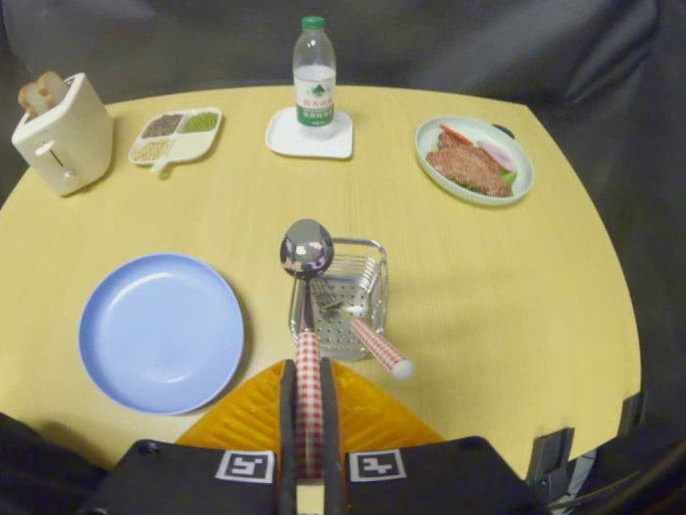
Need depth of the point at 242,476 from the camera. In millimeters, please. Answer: 58
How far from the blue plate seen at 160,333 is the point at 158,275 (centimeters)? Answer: 8.2
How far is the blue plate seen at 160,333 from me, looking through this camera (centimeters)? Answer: 31.7
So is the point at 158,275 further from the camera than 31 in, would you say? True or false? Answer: False
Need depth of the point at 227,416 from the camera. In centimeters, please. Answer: 9.5
